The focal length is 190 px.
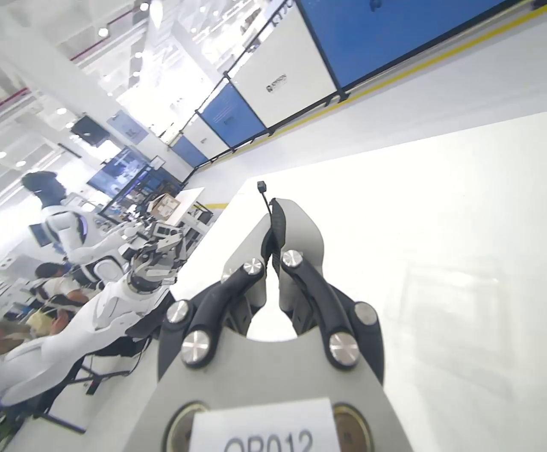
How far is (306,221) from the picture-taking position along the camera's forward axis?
0.347ft

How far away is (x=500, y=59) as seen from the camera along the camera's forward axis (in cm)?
126.8

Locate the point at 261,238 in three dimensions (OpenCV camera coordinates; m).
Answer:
(-0.013, 0.014, 0.104)

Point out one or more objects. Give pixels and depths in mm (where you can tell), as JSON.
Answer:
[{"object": "zip tie", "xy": [264, 197]}, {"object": "table", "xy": [427, 214], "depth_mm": 312}]

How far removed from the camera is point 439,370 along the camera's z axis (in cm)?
20.5

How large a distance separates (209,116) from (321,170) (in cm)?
371.2

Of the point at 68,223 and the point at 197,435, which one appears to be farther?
the point at 68,223

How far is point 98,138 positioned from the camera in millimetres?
3472

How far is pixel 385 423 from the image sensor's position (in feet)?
0.148

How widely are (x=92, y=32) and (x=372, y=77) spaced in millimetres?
4852

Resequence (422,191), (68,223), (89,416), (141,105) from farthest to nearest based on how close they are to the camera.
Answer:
(141,105) → (89,416) → (68,223) → (422,191)

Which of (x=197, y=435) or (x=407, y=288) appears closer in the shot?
(x=197, y=435)

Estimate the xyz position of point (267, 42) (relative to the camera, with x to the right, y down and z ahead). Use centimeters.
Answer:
(-21.7, -194.9, 218.8)

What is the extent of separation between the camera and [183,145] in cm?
438.6

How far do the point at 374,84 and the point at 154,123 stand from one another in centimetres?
467.7

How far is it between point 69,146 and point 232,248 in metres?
5.243

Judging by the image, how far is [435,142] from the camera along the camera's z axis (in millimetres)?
383

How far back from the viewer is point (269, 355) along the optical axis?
0.057 m
